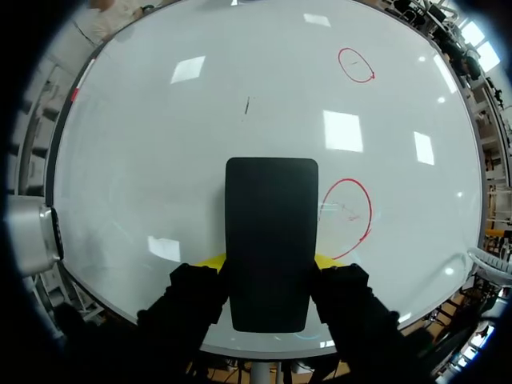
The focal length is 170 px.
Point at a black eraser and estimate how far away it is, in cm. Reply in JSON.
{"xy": [271, 241], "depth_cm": 8.3}
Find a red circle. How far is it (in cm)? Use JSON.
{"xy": [348, 210], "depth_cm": 11.8}
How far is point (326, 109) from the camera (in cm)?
12.1
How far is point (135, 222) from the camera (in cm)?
11.9
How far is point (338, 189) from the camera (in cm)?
11.8
